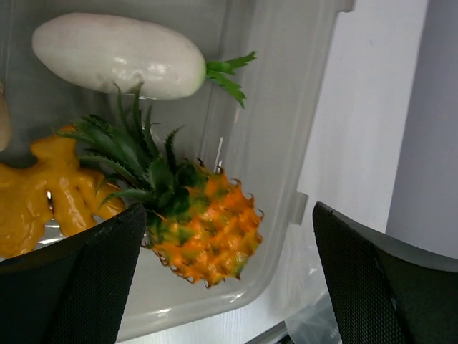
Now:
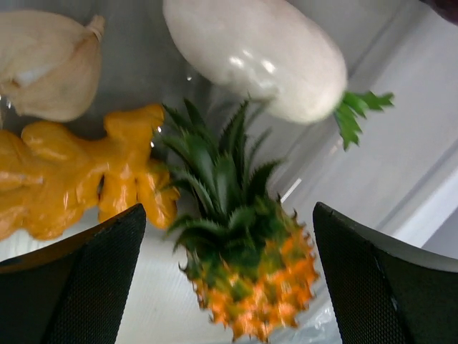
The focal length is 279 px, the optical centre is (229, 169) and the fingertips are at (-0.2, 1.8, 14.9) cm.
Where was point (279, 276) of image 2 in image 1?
[214, 214]
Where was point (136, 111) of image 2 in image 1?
[52, 135]
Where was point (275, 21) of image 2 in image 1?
[112, 30]
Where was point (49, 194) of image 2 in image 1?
[6, 216]
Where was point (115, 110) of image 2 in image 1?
[35, 139]
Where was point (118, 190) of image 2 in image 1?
[65, 199]
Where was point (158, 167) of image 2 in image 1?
[90, 171]
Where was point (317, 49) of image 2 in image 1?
[155, 38]
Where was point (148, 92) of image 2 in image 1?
[56, 118]
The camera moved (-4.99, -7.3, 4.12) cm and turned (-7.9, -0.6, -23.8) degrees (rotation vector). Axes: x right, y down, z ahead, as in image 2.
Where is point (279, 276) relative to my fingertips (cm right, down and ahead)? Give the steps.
In image 1: (214, 214)
Lens distortion: small
Corrected for the turn = (214, 214) rotated by (7.9, 0.6, 23.8) degrees = (208, 167)
Parallax in y = 167 - 276 = -109 px
Pixels from centre = 167 - 169 = -2 px
Depth = (focal length * move down - pixels from centre * move ahead) / parallax = (279 * (-7.3) - (-2) * 4.12) / (-109) = (-2036.7 - (-8.24)) / (-109) = -2028.46 / (-109) = 18.6 cm
Right of the camera = (x - centre x) * depth / focal length = (279 - 229) * 18.6 / 279 = 3.3 cm
Down from the camera = (y - centre y) * depth / focal length = (276 - 169) * 18.6 / 279 = 7.1 cm
Offset = (right, down, depth) - fingertips = (3.3, 7.1, 18.6) - (-0.2, 1.8, 14.9) = (3.5, 5.3, 3.7) cm
Between the fingers? no
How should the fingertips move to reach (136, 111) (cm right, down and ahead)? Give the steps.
In image 1: (52, 135)
Lens distortion: small
Corrected for the turn = (52, 135) rotated by (7.9, 0.6, 23.8) degrees = (86, 25)
Parallax in y = 25 - 111 = -86 px
Pixels from centre = 25 - 169 = -144 px
Depth = (focal length * move down - pixels from centre * move ahead) / parallax = (279 * (-7.3) - (-144) * 4.12) / (-86) = (-2036.7 - (-593.28)) / (-86) = -1443.42 / (-86) = 16.8 cm
Right of the camera = (x - centre x) * depth / focal length = (136 - 229) * 16.8 / 279 = -5.6 cm
Down from the camera = (y - centre y) * depth / focal length = (111 - 169) * 16.8 / 279 = -3.5 cm
Offset = (right, down, depth) - fingertips = (-5.6, -3.5, 16.8) - (-0.2, 1.8, 14.9) = (-5.4, -5.3, 1.9) cm
Between the fingers? no
